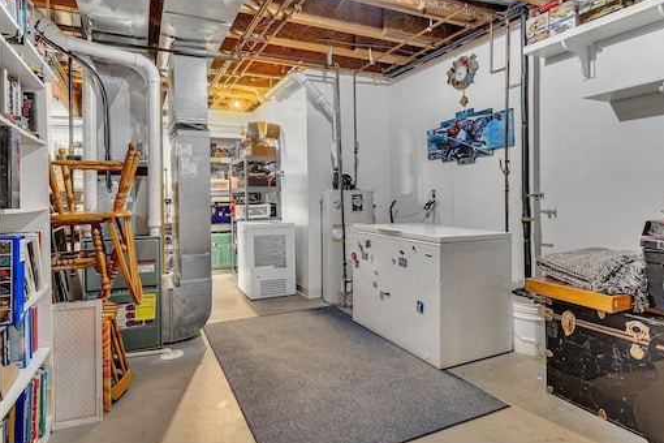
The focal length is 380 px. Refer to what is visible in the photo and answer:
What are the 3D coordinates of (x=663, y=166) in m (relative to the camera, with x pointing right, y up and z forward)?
(2.06, 0.36, 2.48)

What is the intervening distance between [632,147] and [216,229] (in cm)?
554

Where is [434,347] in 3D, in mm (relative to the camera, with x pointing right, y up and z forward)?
(723, -892, 2821)

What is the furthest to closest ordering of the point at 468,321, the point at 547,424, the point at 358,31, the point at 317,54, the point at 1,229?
the point at 317,54 → the point at 358,31 → the point at 468,321 → the point at 547,424 → the point at 1,229

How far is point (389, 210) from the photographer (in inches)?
199

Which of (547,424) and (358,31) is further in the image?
(358,31)

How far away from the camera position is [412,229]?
3.26 m

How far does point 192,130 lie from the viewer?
3148 mm

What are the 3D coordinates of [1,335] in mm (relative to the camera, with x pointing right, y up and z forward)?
(-1391, -477, 1531)

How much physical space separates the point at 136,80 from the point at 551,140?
363cm

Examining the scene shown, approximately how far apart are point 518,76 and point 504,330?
6.98ft

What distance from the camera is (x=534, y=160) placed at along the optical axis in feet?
10.6

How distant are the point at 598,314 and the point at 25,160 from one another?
126 inches

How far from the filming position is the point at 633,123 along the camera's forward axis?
260 centimetres

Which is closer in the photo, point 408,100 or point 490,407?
point 490,407

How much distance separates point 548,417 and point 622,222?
1.41m

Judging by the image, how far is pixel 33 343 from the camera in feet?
5.95

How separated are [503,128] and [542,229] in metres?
0.96

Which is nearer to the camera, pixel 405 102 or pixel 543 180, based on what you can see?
pixel 543 180

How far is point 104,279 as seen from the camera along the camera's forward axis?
7.25 ft

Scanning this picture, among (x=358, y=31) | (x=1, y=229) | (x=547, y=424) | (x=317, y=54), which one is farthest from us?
(x=317, y=54)

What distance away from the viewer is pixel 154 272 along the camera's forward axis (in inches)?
118

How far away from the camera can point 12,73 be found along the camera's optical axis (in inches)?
62.1
